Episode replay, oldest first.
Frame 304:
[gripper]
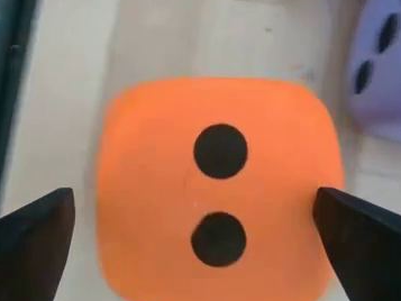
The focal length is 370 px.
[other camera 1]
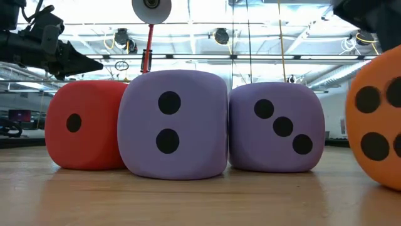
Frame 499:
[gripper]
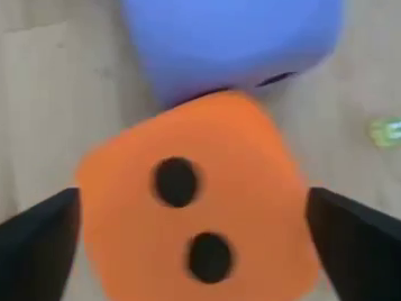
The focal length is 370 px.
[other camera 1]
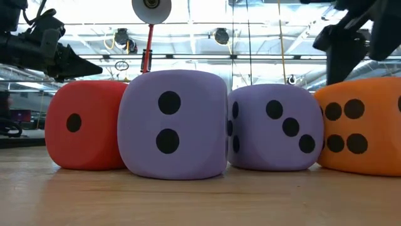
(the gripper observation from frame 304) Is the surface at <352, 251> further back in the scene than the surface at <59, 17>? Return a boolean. False
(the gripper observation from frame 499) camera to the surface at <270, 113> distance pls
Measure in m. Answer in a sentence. The distance from the camera to the surface at <270, 113> is 0.208 m.
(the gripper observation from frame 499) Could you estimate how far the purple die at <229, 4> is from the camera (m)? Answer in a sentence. The z-distance from the camera to the purple die at <229, 4> is 0.130 m.
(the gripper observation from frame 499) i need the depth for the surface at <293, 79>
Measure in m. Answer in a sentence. The surface at <293, 79> has a depth from the camera of 0.208 m.
